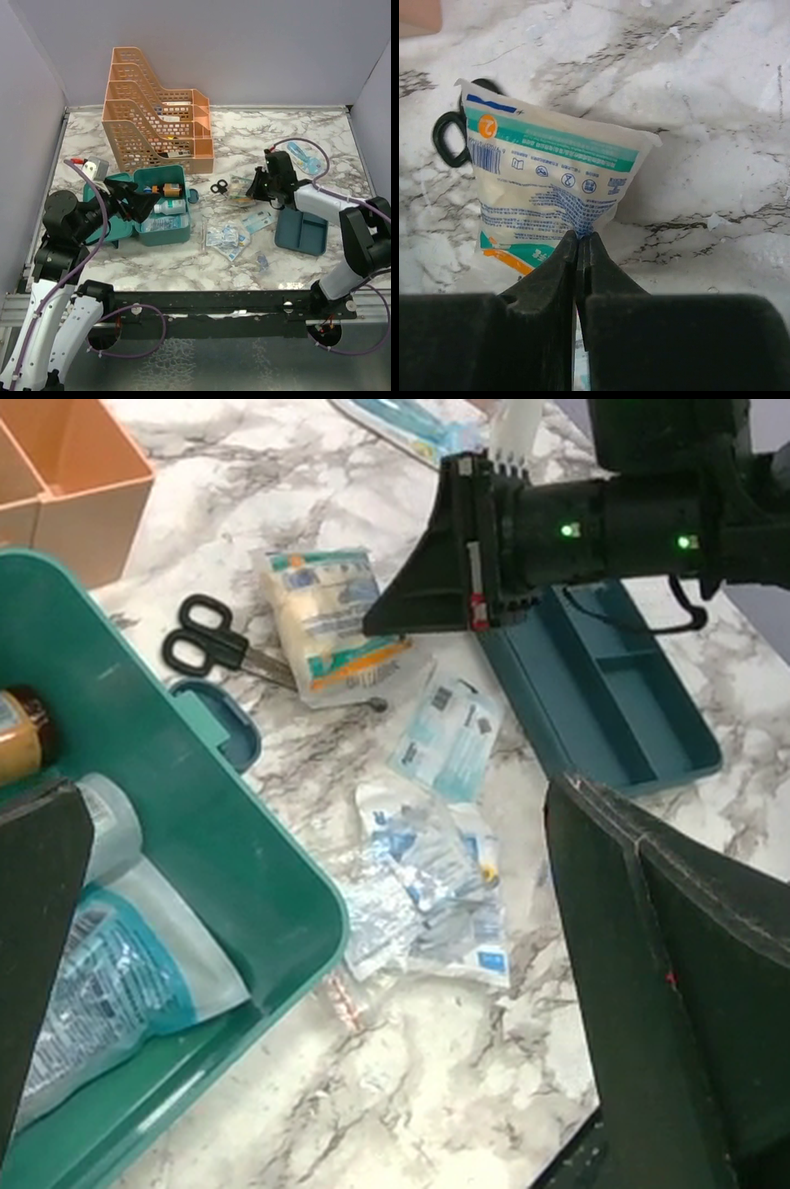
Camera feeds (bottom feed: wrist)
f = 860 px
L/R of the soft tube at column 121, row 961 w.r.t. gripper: left
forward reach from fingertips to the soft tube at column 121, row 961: 0.069 metres
